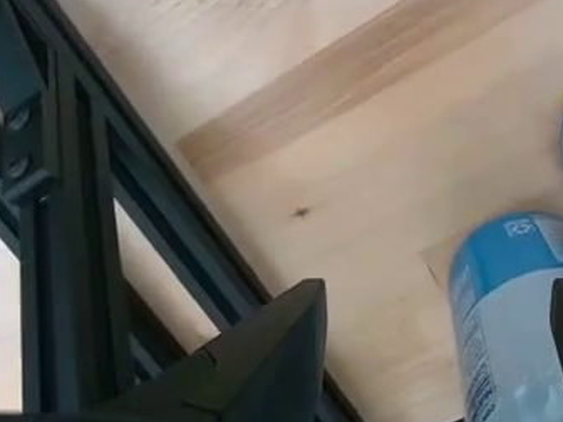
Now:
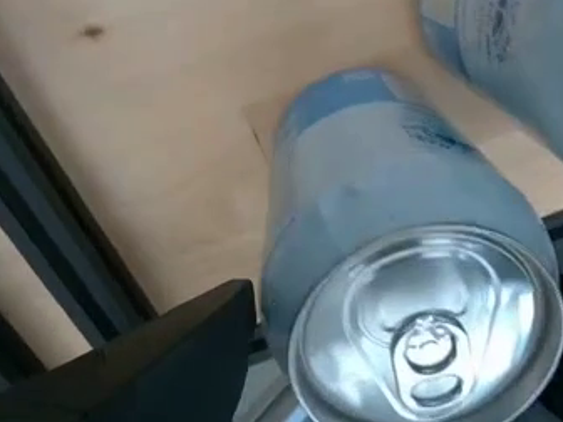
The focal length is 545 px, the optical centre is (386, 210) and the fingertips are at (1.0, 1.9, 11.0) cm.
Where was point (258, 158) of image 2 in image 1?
[436, 289]
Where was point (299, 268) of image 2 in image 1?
out of view
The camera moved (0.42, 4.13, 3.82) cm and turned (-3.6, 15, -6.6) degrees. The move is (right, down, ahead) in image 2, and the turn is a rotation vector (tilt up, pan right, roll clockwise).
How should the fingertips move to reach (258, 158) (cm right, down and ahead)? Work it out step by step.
In image 1: (436, 289)
Lens distortion: small
Corrected for the turn = (436, 289) rotated by (3.6, -15, 6.6) degrees = (285, 252)
Parallax in y = 252 - 158 = 94 px
Pixels from centre = 252 - 210 = 42 px
Depth = (focal length · move down - pixels from centre · move ahead) / parallax = (545 · 4.13 - 42 · 3.82) / 94 = (2250.85 - 160.44) / 94 = 2090.41 / 94 = 22.2 cm
Right of the camera = (x - centre x) · depth / focal length = (258 - 386) · 22.2 / 545 = -5.2 cm
Down from the camera = (y - centre y) · depth / focal length = (158 - 210) · 22.2 / 545 = -2.1 cm
From the fingertips = (right, down, depth) - fingertips = (-5.2, -2.1, 22.2) - (1.0, 1.9, 11.0) = (-6.2, -4.0, 11.2) cm
Between the fingers? no
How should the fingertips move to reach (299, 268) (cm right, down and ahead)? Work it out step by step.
In image 1: out of view, so can't triangulate
Estimated depth ≈ 10.4 cm
Right of the camera = (x - centre x) · depth / focal length = (299 - 386) · 10.4 / 545 = -1.7 cm
Down from the camera = (y - centre y) · depth / focal length = (268 - 210) · 10.4 / 545 = 1.1 cm
From the fingertips = (right, down, depth) - fingertips = (-1.7, 1.1, 10.4) - (1.0, 1.9, 11.0) = (-2.7, -0.8, -0.6) cm
Between the fingers? maybe
